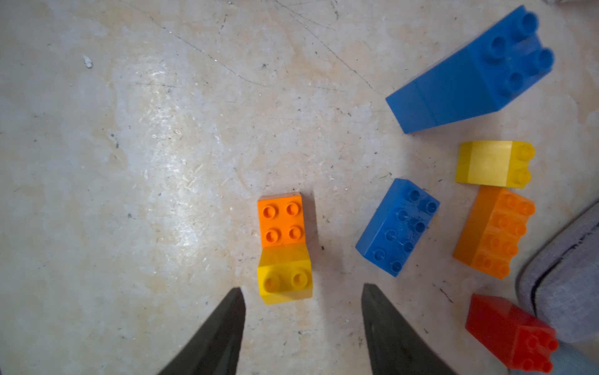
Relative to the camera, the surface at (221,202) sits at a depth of 16.7 centimeters.
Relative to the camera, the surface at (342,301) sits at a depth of 18.1 centimeters.
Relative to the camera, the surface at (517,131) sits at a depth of 18.4 centimeters.
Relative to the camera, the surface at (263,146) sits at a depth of 16.6 centimeters.
